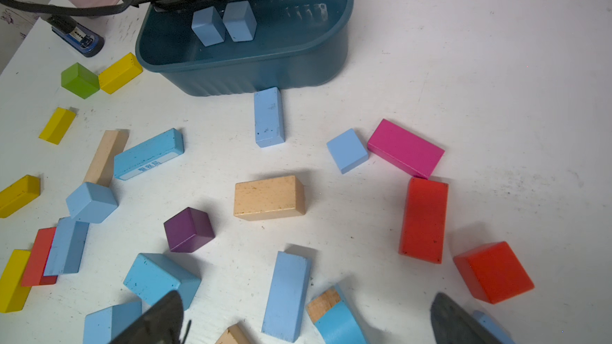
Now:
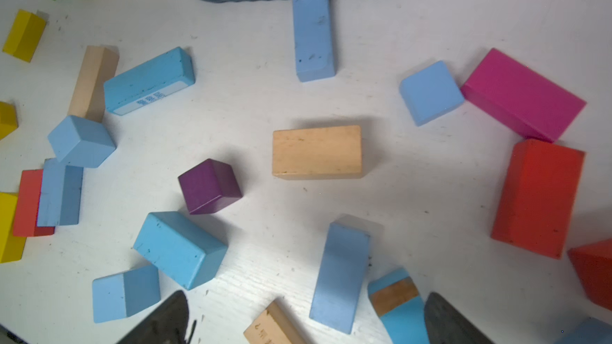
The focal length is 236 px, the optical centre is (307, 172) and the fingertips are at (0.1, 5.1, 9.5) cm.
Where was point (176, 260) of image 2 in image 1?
[157, 290]
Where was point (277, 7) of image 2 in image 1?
[245, 97]
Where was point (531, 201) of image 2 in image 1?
[417, 221]
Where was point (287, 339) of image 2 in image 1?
out of view
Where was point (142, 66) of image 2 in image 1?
[145, 143]
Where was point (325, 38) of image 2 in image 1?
[275, 117]
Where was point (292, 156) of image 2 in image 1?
[248, 200]
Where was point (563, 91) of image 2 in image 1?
[430, 143]
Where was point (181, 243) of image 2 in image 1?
[162, 275]
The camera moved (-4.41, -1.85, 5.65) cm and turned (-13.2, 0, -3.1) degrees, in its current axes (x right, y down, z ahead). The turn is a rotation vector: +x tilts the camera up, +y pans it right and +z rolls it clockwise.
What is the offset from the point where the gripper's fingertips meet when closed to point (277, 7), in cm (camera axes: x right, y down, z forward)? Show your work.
Match in image 1: (245, 97)
Lens distortion: small
With the camera's turn undone = (245, 97) rotated by (13.2, 0, 3.1) degrees = (244, 27)
Disparity in x = 244 − 277 = -33 px
Pixels from centre = 244 − 307 = -63 px
Depth = (focal length × move right − pixels from centre × move ahead) ÷ disparity = (236 × (-4.41) − (-63) × 5.65) ÷ (-33) = (-1040.76 − (-355.95)) ÷ (-33) = -684.81 ÷ (-33) = 20.8 cm
Right of the camera ≈ -2.6 cm
Down from the camera ≈ -13.6 cm
From the fingertips = (right, down, depth) − fingertips = (-2.6, -13.6, 20.8) − (0.1, 5.1, 9.5) = (-2.7, -18.7, 11.3) cm
If I closed now, would that point be between the fingertips? no
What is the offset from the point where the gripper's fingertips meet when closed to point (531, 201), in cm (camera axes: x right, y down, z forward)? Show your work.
Match in image 1: (417, 221)
Lens distortion: small
With the camera's turn undone = (417, 221) rotated by (13.2, 0, 3.1) degrees = (413, 172)
Disparity in x = 413 − 531 = -118 px
Pixels from centre = 413 − 307 = 106 px
Depth = (focal length × move right − pixels from centre × move ahead) ÷ disparity = (236 × (-4.41) − 106 × 5.65) ÷ (-118) = (-1040.76 − 598.9) ÷ (-118) = -1639.66 ÷ (-118) = 13.9 cm
Right of the camera ≈ 13.3 cm
Down from the camera ≈ 1.6 cm
From the fingertips = (right, down, depth) − fingertips = (13.3, 1.6, 13.9) − (0.1, 5.1, 9.5) = (13.2, -3.5, 4.4) cm
If I closed now, would that point be between the fingertips? no
